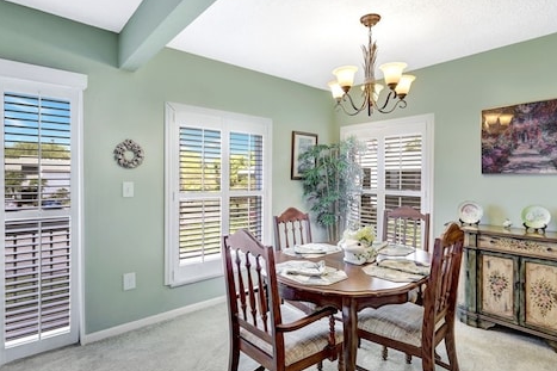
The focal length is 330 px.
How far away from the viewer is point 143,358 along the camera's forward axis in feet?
8.06

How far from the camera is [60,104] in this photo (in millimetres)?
2552

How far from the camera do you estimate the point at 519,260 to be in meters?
2.68

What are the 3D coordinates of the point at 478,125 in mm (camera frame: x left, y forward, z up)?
(-1954, 3206, 583)

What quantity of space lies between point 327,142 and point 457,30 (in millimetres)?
2108

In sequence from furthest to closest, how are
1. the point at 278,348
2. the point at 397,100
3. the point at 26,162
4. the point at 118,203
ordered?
1. the point at 397,100
2. the point at 118,203
3. the point at 26,162
4. the point at 278,348

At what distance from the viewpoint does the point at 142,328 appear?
2.94 m

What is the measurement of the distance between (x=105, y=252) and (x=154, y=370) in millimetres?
1044

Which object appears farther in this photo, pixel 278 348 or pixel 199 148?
pixel 199 148

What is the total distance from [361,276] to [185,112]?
2.23 meters

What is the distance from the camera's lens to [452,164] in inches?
134

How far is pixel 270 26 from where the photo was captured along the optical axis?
2.64 metres

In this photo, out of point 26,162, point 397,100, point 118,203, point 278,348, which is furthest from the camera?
point 397,100

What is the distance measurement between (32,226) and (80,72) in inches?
48.5

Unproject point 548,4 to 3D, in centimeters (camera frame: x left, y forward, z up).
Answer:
(-187, 227, 126)

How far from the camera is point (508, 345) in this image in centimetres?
262

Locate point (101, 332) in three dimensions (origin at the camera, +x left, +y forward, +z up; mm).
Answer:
(1454, 2745, -1207)

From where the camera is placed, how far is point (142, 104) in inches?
116

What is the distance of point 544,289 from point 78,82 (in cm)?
397

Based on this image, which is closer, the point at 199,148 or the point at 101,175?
the point at 101,175

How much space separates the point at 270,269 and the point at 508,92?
290cm

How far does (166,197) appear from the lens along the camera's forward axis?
122 inches

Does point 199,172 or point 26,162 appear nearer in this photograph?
point 26,162
